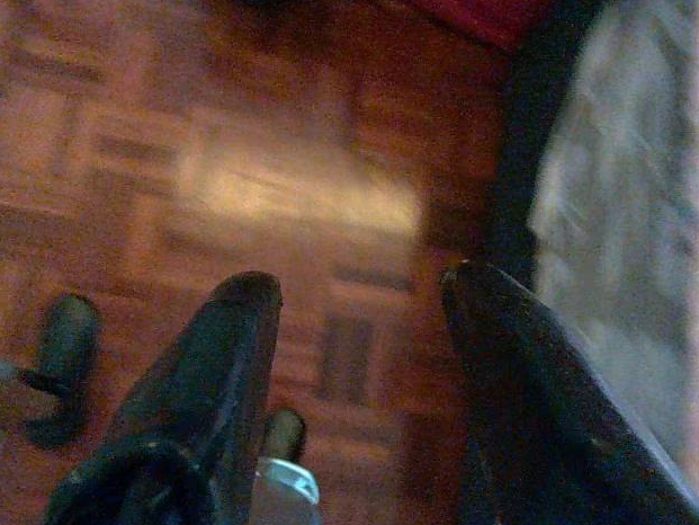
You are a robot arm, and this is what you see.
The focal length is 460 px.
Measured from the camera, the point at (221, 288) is 85 millimeters away.
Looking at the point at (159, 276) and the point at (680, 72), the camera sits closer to the point at (680, 72).
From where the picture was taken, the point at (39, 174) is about 605 millimeters away.
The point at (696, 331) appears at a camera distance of 322 millimeters.
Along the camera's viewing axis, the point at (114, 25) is 640 millimeters out.
